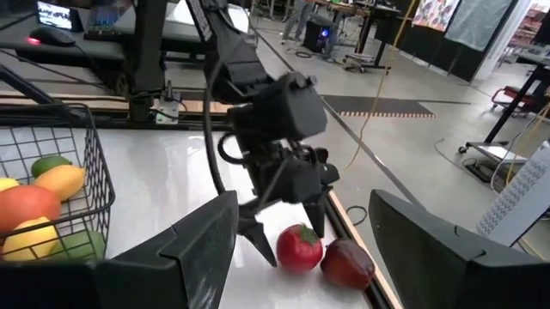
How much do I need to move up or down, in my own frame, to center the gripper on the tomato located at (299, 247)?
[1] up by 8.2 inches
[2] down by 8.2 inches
[2]
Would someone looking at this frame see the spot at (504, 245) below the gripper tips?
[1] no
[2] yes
[2]
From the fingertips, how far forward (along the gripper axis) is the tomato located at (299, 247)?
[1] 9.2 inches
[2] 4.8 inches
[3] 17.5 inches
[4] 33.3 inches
[1]
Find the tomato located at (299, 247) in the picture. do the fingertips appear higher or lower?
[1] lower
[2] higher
[2]
